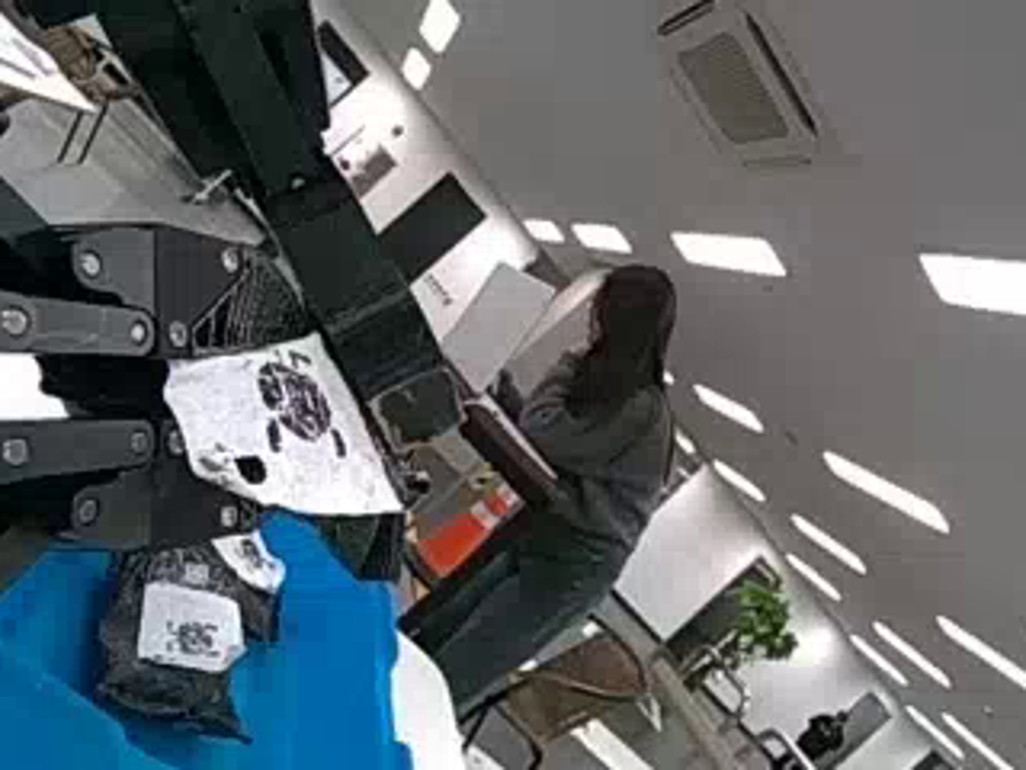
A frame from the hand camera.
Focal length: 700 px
would the white label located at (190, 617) travel farther from the camera or closer to it on its way to the blue bin located at (20, 717)? -> Closer
To get the blue bin located at (20, 717) to the horizontal middle of the wrist-camera image, which way does it need to be moved sideways? -> Right
With the wrist camera held in place, toward which side should the white label be moved to centre it horizontally in the image? -> Right
Is the white label thinner than 4 centimeters across? -> No
